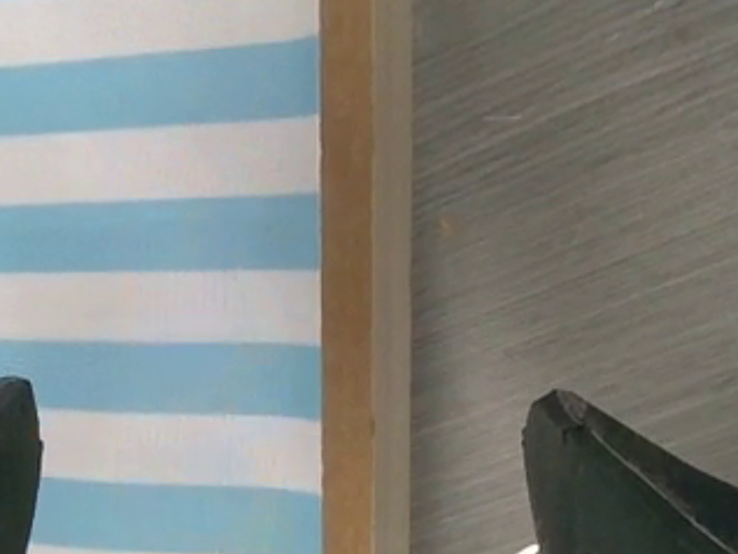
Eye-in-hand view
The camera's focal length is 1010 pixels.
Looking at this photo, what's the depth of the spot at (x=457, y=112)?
Roughly 13.4 in.

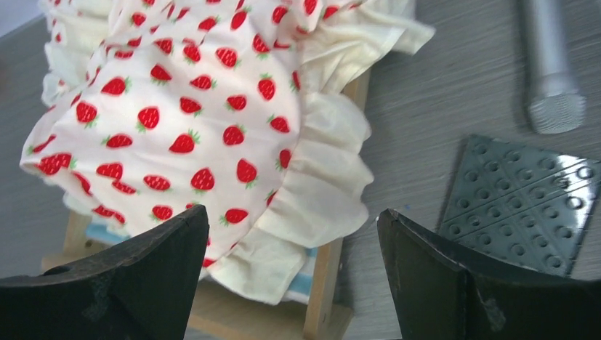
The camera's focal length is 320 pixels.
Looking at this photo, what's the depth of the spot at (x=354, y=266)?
Roughly 16.0 in.

